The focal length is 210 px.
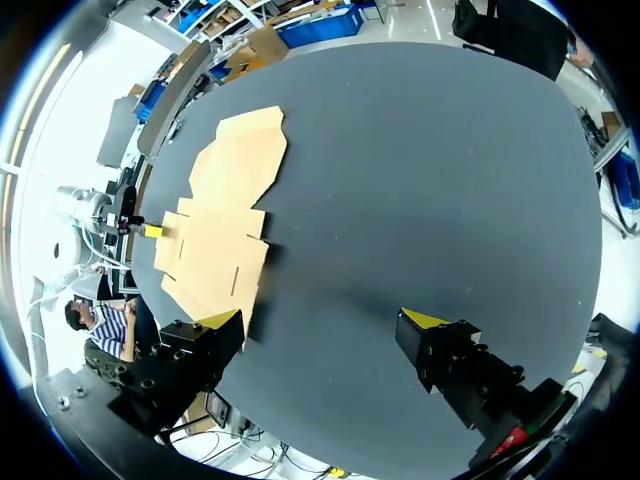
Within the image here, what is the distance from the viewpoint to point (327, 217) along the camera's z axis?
0.776ft

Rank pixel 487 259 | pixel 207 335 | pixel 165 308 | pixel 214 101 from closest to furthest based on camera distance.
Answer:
pixel 207 335, pixel 487 259, pixel 165 308, pixel 214 101

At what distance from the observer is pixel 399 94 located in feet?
0.722

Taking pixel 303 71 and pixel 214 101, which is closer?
pixel 303 71

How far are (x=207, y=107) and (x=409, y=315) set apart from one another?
685 millimetres

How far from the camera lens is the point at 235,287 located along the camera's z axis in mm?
281

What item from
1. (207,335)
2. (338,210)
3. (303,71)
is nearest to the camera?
(207,335)

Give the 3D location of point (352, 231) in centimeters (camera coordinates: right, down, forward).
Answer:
(3.2, -1.0, 22.1)

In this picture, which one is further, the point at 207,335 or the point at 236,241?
the point at 236,241

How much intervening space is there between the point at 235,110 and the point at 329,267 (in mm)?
407

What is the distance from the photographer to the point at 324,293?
0.733ft

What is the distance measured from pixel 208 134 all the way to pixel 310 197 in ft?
1.209

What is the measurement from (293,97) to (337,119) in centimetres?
11.8

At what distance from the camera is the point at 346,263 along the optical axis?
0.219 meters

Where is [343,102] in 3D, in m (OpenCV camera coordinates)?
(0.030, -0.198, 0.255)

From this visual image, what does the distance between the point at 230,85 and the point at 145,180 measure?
1181mm

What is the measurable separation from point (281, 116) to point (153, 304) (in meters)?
0.563

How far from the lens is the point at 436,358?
67 mm

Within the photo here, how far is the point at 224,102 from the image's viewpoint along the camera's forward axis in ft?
1.364

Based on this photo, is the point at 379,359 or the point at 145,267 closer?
the point at 379,359

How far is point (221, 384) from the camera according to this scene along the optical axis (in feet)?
0.901

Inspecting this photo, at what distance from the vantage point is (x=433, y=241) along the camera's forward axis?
0.604ft

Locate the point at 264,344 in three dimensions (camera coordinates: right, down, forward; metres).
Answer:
(-0.076, 0.137, 0.246)
